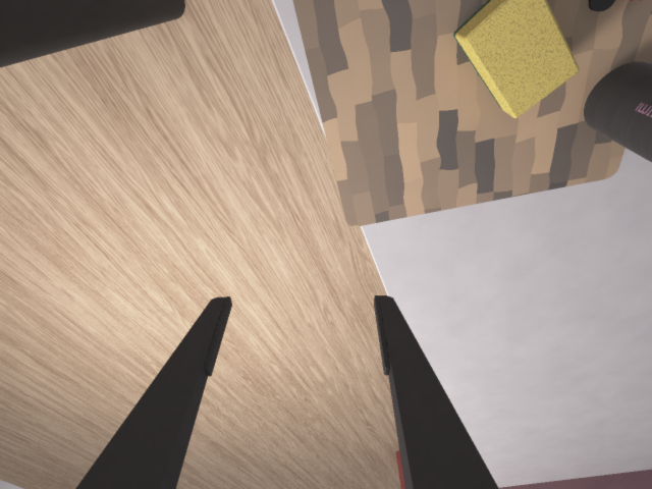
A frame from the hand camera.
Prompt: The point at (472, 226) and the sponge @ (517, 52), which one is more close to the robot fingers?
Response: sponge @ (517, 52)

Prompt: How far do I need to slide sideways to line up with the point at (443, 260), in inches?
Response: 6.7 right

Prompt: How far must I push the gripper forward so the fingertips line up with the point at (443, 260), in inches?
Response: 10.9

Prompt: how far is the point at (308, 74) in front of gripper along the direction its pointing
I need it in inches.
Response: 10.8

